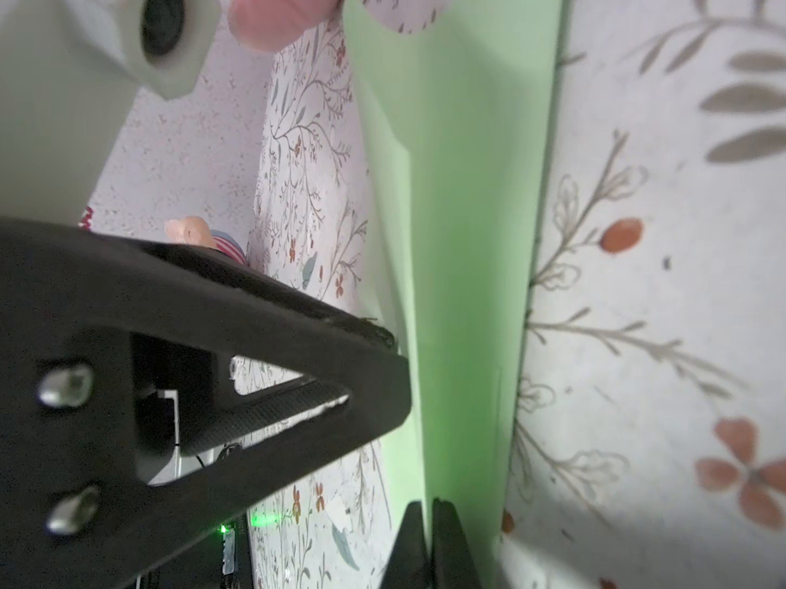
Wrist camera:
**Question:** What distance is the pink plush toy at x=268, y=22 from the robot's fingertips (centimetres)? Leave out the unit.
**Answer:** 24.5

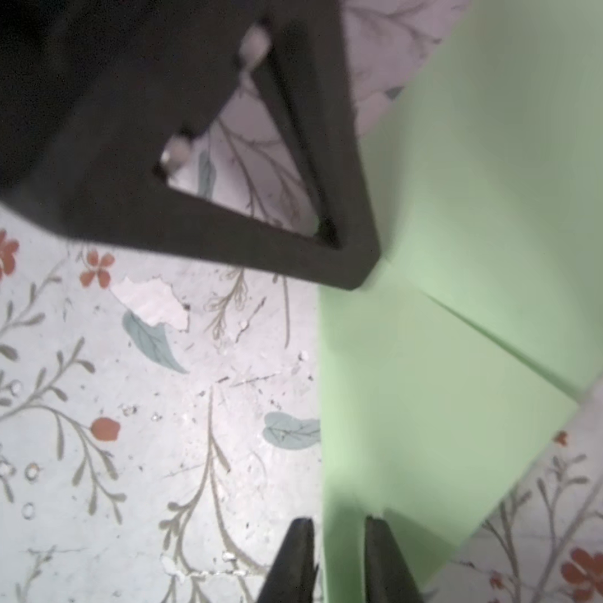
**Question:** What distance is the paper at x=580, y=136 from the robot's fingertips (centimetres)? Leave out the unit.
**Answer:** 12.9

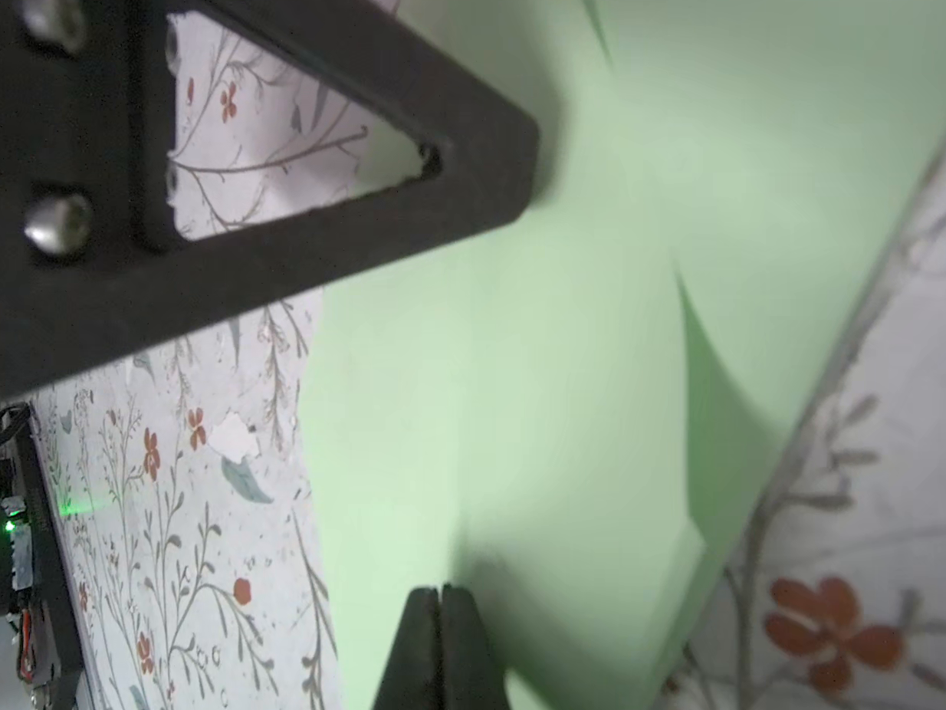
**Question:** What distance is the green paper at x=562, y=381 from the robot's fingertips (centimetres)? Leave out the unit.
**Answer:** 4.8

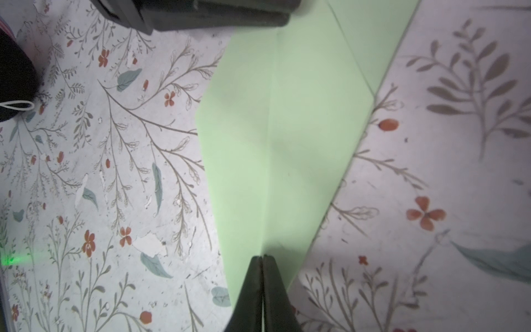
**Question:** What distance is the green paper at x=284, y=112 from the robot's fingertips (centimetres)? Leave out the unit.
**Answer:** 7.8

